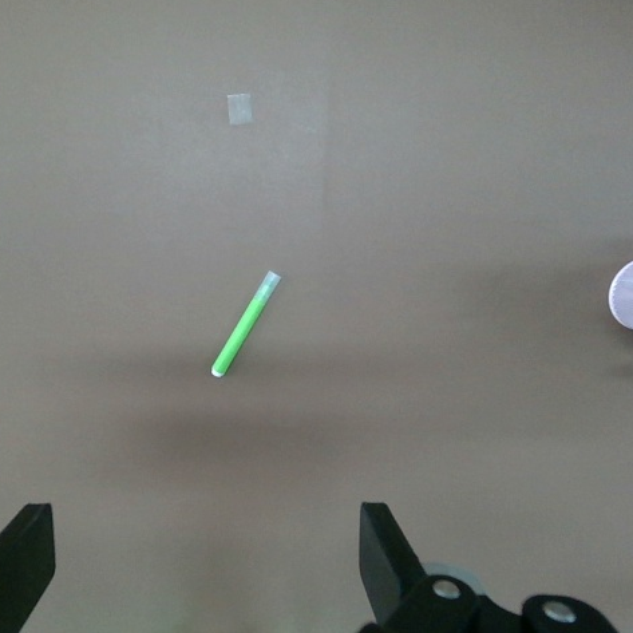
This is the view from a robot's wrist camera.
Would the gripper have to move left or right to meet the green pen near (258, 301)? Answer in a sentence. To grasp the green pen near (258, 301), the jaws have to slide right.
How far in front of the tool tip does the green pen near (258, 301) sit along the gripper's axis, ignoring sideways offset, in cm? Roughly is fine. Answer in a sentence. The along-axis distance from the fingertips to the green pen near (258, 301) works out to 41 centimetres.
